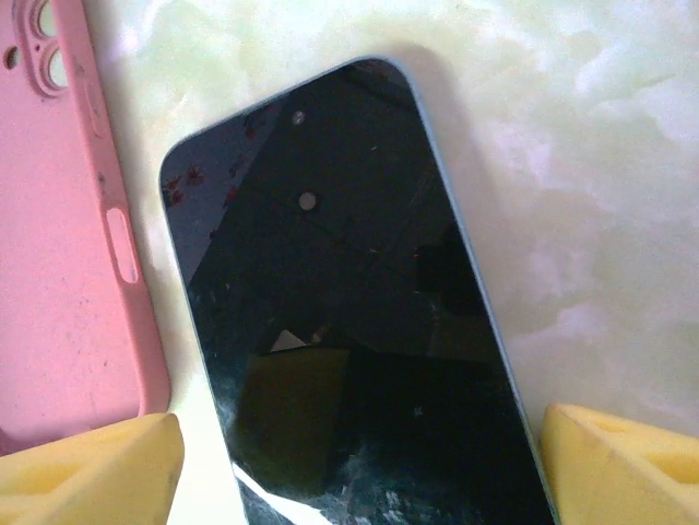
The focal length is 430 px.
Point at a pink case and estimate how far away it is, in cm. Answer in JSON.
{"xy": [81, 350], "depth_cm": 12.8}
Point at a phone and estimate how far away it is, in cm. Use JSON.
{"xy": [363, 387], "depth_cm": 9.6}
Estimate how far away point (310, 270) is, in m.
0.101
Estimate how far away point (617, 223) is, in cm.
9.3
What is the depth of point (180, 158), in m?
0.113
